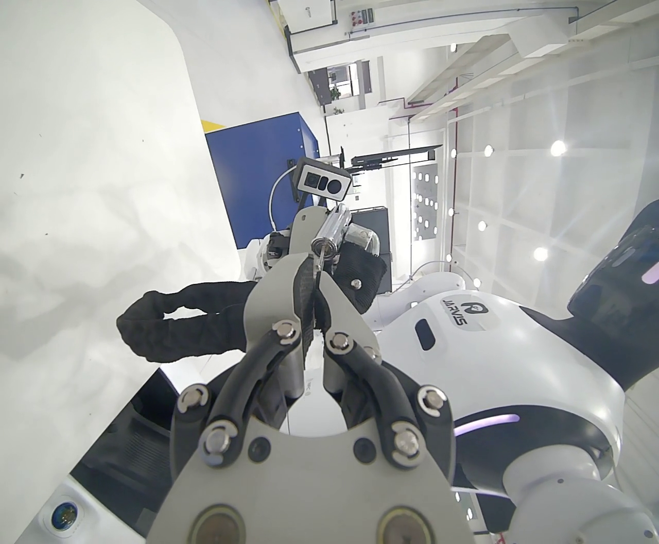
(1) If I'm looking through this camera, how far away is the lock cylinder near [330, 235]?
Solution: 0.174 m.
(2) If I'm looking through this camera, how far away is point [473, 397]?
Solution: 0.271 m.
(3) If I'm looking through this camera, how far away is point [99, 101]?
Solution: 0.317 m.
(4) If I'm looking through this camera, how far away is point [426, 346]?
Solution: 0.349 m.
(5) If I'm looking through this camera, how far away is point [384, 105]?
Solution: 6.404 m.
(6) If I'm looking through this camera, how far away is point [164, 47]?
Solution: 0.464 m.
